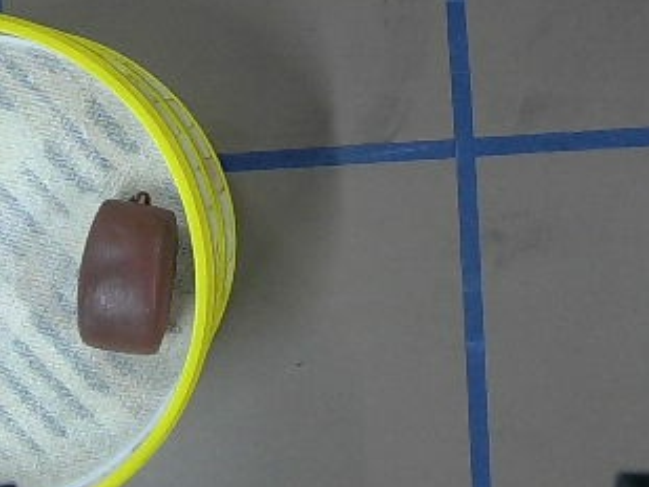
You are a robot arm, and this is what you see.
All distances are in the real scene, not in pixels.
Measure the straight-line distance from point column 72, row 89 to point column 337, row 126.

15 cm

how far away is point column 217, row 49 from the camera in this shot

50 cm

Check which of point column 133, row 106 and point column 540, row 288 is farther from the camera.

point column 540, row 288

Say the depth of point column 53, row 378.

43 cm

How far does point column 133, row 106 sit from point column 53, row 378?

14 cm

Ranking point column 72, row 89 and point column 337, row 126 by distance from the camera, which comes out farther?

point column 337, row 126

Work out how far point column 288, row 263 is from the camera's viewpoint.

52 cm

